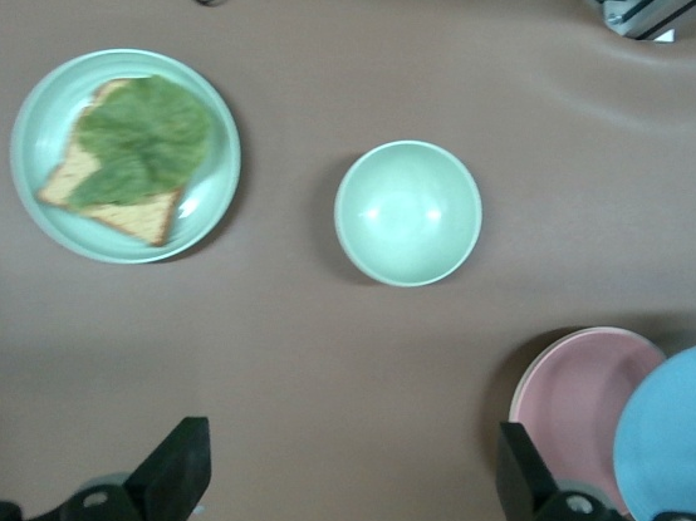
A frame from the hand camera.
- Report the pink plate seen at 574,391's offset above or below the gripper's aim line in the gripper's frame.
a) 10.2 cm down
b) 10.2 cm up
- a
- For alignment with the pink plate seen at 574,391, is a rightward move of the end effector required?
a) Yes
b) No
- a
